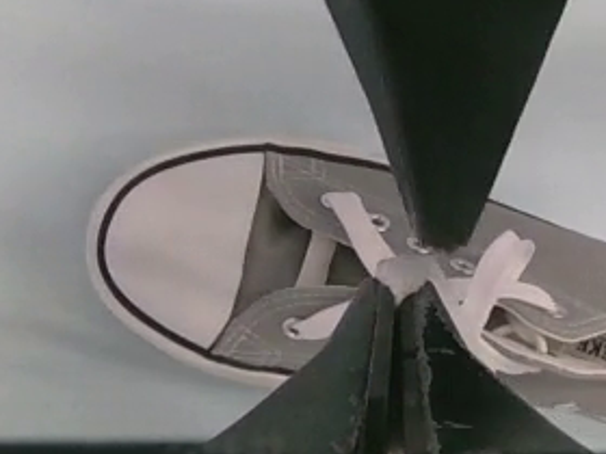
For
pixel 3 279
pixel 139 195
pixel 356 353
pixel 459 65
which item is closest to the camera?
pixel 356 353

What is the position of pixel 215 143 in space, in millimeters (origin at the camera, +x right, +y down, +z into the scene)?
(-31, -31, 314)

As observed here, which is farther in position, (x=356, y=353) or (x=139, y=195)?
(x=139, y=195)

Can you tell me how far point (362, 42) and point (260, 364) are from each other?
0.568 feet

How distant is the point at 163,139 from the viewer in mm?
340

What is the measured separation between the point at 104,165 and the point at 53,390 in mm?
87

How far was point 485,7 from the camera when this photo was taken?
150mm

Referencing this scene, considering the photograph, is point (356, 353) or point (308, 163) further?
point (308, 163)

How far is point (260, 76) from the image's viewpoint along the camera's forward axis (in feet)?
1.125

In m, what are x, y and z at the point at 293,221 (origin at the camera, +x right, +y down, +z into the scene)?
(-0.003, -0.002, 0.296)

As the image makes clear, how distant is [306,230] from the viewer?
296 mm

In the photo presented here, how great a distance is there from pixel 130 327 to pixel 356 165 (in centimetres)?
10.5

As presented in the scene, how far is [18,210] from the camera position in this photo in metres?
0.336

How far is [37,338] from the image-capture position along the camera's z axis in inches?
13.01

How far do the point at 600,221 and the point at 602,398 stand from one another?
85mm

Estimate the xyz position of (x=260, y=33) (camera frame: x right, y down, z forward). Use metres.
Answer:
(-0.017, -0.079, 0.345)

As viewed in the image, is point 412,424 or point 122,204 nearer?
point 412,424

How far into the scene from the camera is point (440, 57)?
0.151 m

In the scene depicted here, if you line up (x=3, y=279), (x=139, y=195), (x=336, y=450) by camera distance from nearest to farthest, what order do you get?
(x=336, y=450) → (x=139, y=195) → (x=3, y=279)

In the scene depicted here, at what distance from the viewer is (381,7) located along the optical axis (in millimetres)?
137

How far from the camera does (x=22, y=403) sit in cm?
32.7

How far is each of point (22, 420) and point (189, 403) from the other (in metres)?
0.060

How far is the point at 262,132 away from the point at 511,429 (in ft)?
0.873
